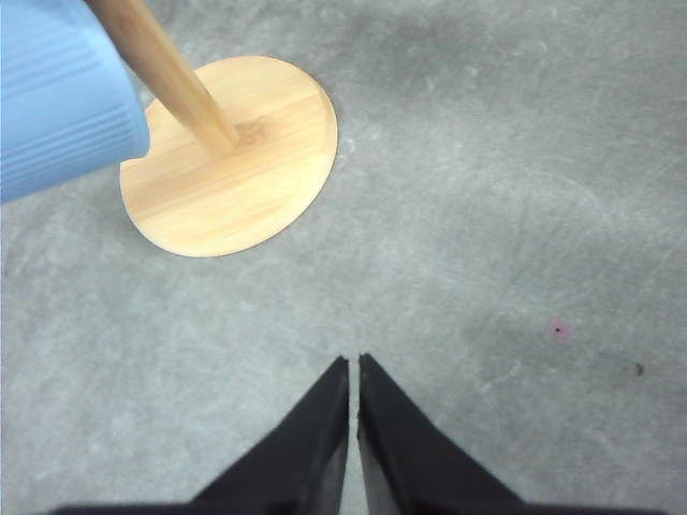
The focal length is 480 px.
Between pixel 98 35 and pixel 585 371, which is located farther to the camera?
pixel 585 371

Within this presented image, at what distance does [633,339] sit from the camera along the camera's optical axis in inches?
8.88

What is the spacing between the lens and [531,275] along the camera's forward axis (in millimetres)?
248

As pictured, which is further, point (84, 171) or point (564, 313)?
point (564, 313)

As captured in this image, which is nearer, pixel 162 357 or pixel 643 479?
pixel 643 479

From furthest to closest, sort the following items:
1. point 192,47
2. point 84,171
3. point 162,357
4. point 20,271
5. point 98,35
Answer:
point 192,47, point 20,271, point 162,357, point 84,171, point 98,35

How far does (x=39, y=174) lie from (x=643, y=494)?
272 millimetres

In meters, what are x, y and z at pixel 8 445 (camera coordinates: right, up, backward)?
(-0.198, -0.109, -0.278)

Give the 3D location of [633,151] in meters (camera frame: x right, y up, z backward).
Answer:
(0.150, 0.056, -0.262)

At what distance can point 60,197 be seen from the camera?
0.35 meters

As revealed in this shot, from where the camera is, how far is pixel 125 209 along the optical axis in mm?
328

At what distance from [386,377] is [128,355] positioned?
0.22 m

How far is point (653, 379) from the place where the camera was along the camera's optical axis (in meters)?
0.22

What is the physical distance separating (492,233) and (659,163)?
0.09 meters

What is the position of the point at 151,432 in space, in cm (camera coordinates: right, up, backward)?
(-10.7, -9.5, -26.1)

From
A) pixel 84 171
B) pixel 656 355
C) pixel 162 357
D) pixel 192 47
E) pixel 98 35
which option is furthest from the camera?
pixel 192 47

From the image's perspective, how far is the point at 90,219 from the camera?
13.06 inches

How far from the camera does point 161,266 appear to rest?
0.993 feet

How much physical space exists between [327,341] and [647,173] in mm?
190

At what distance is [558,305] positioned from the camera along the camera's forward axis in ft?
0.78

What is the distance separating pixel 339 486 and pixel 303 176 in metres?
0.21

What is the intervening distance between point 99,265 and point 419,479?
299 millimetres

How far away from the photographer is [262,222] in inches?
11.32
